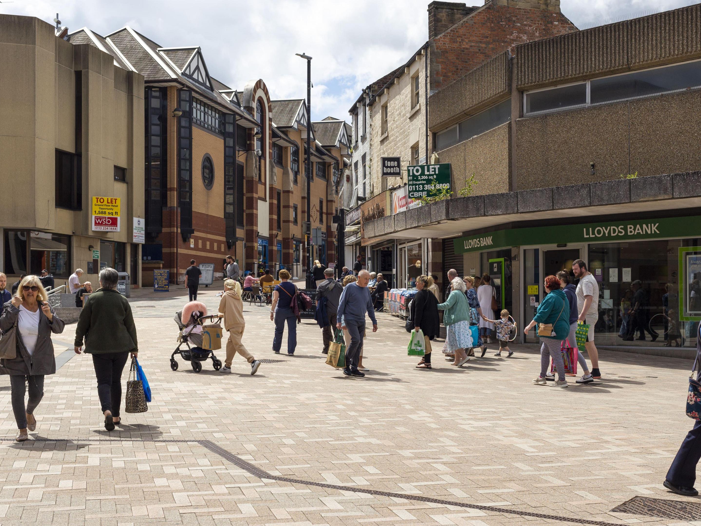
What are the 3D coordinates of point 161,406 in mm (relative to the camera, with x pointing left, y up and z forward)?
(2236, -1707, 10072)

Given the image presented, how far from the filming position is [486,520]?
17.1 feet

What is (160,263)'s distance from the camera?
48438 mm

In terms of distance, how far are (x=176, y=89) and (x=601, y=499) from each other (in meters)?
45.8

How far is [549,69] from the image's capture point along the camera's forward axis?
19.8 m

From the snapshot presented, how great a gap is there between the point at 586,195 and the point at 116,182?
2843 cm

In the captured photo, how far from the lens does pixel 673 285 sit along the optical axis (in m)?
17.6

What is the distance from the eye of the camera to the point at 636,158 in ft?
59.1

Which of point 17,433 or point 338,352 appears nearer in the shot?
point 17,433

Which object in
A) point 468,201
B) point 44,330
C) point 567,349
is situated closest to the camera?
point 44,330

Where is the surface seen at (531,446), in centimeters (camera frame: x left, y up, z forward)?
(-165, -166, 757)

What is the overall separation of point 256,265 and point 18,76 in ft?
69.5

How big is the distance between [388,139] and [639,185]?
769 inches

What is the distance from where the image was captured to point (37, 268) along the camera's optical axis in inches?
1385

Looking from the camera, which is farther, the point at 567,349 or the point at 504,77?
the point at 504,77

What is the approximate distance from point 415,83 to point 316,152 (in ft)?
151

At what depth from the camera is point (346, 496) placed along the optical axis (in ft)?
19.0

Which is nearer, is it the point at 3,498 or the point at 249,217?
the point at 3,498

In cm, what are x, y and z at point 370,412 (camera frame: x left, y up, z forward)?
(-23, -170, 958)

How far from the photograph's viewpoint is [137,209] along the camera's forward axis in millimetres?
42264

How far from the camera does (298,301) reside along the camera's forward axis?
1681 centimetres

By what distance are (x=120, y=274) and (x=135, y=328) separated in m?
25.4

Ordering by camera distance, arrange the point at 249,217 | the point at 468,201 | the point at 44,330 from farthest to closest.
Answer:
the point at 249,217 > the point at 468,201 > the point at 44,330
